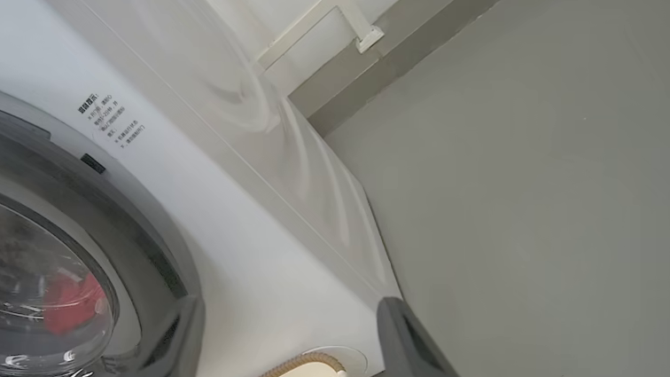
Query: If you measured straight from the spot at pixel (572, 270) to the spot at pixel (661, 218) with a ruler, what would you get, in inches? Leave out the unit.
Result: 4.2
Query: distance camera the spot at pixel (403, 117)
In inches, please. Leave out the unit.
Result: 40.4
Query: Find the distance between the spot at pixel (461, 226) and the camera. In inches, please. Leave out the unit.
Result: 27.9
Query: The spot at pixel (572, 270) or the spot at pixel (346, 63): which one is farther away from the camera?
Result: spot at pixel (346, 63)
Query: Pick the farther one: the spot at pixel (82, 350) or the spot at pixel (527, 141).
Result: spot at pixel (527, 141)
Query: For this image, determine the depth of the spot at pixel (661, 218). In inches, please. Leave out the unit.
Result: 20.8
